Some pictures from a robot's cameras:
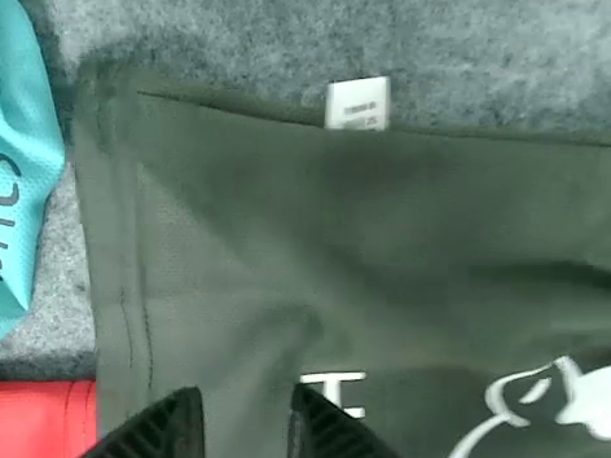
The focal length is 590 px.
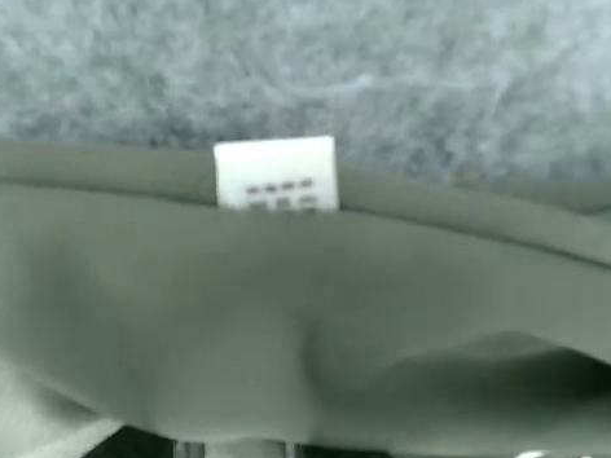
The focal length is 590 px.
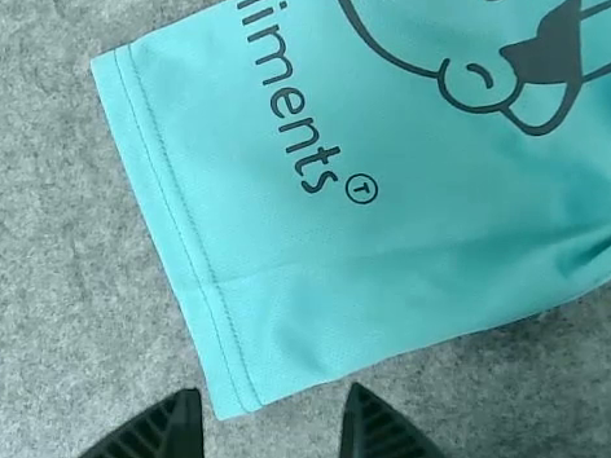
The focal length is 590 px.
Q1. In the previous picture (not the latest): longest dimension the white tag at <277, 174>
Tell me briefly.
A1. 2 cm.

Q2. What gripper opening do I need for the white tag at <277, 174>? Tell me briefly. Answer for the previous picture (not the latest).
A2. 1 cm

